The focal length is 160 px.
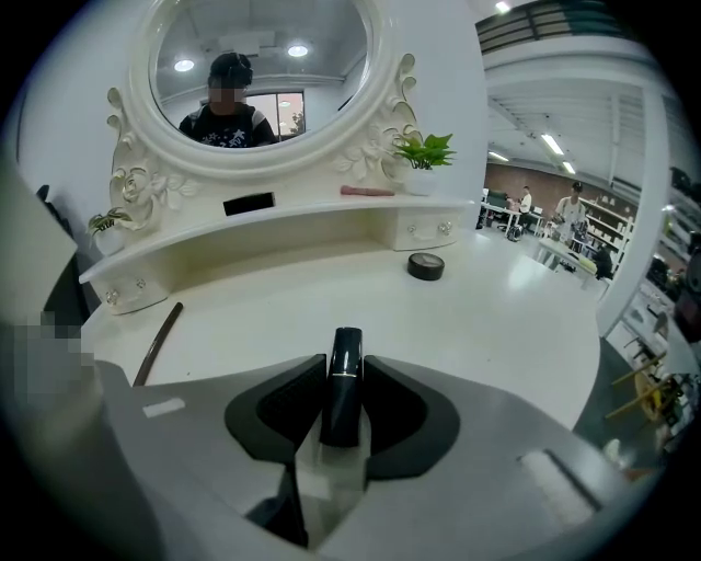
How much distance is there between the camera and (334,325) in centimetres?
14.7

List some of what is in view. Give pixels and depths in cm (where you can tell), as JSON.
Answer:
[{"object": "dark lipstick tube", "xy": [345, 404], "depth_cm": 8.8}, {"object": "pink stick", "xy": [367, 191], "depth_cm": 23.8}, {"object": "oval mirror", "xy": [264, 65]}, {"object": "small round pot", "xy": [426, 264], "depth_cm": 20.1}]

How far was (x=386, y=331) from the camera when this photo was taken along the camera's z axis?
5.46 inches

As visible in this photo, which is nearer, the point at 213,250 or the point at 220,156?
the point at 220,156

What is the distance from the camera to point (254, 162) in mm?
214

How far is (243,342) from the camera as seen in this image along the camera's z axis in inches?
5.09

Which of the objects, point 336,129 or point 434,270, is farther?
point 336,129

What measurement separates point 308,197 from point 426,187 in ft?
0.69

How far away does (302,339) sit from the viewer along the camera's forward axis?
135mm

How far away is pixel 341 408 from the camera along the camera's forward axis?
87 mm

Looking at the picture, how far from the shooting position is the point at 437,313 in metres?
0.15

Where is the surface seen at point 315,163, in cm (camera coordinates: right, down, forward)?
(-5.5, -19.7, 25.6)

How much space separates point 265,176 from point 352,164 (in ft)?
0.52

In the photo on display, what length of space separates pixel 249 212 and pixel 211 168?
0.443 feet

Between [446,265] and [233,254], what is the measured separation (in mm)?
373

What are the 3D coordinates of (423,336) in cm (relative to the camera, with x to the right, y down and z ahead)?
(6.6, 5.3, 13.1)

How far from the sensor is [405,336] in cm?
13.3

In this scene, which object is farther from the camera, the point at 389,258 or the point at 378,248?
the point at 378,248
